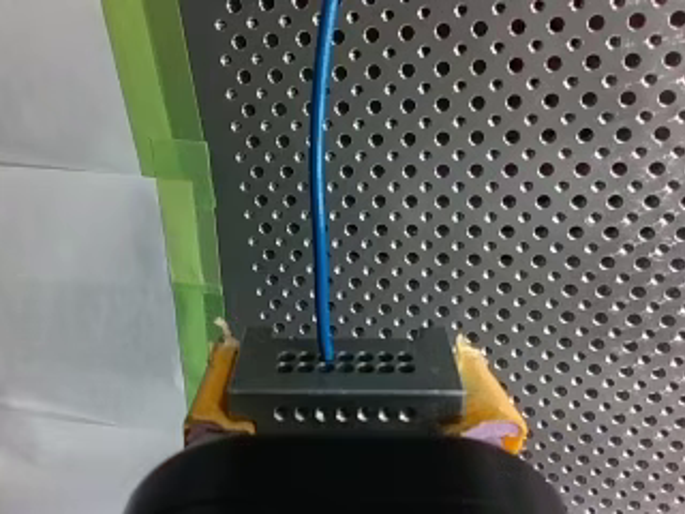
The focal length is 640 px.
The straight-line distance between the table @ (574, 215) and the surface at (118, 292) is 0.34 metres.
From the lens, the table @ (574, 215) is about 0.39 metres away.
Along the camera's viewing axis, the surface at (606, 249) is 0.40 metres out.
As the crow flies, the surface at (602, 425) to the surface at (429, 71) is 0.27 metres.
